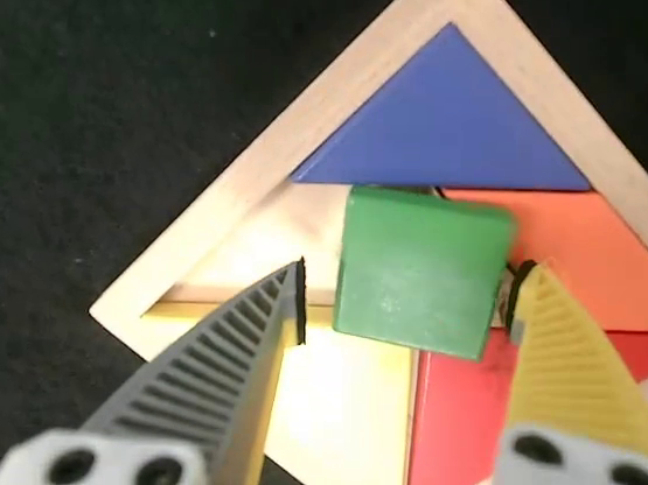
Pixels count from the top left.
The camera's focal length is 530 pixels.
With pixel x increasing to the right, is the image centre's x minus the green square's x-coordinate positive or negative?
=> Negative
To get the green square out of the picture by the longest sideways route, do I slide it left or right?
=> Left
